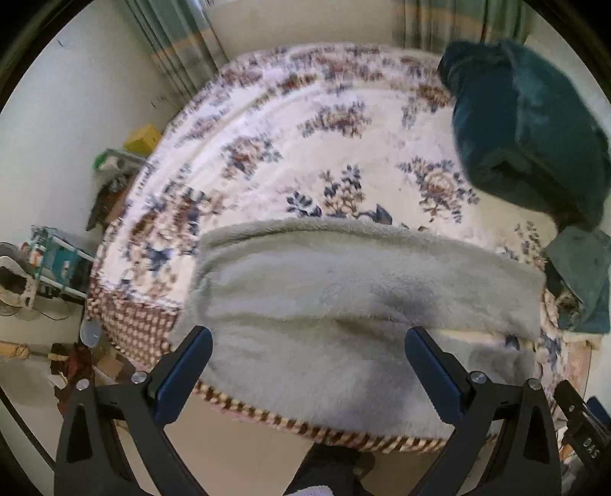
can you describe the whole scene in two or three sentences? it's a view down at a bed with a cream cover printed with flowers, and a fuzzy grey blanket spread over the near part of it. a dark teal bundle of fabric sits at the top right, curtains hang at the back, and assorted clutter is along the left side. two black gripper fingers with blue pads stick into the view from the bottom.
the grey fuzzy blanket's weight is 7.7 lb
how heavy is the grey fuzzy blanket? 7.7 lb
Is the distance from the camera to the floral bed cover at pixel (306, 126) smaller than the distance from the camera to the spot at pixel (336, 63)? Yes
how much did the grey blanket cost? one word unknown
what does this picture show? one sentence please a bed with a flowery cover and a grey fuzzy blanket, seen from above with gripper fingers at the bottom of the view.
